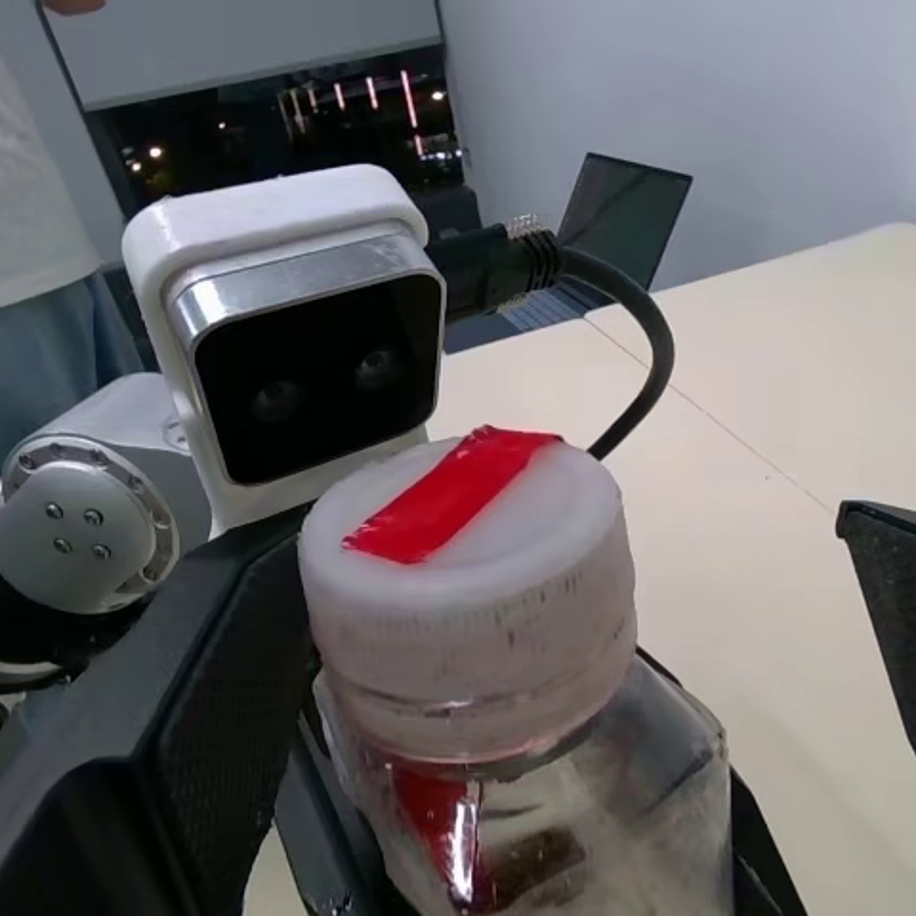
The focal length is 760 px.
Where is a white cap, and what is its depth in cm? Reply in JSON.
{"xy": [478, 649], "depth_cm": 7.1}
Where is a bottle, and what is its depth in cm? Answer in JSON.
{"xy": [525, 768], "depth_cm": 7.8}
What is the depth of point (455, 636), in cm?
7.0
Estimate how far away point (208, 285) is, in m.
0.101
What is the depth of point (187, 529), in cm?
20.3
